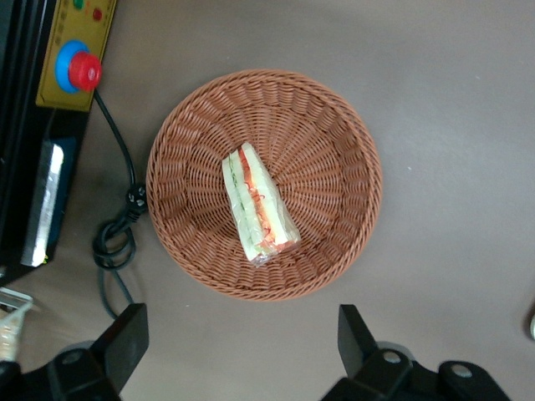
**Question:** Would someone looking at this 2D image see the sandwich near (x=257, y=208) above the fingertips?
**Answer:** yes

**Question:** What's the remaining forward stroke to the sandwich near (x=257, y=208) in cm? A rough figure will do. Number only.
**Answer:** 20

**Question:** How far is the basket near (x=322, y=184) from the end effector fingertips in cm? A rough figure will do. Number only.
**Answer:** 30

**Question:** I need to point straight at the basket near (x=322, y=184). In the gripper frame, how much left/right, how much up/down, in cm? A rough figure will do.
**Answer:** 8 to the right, then 3 up

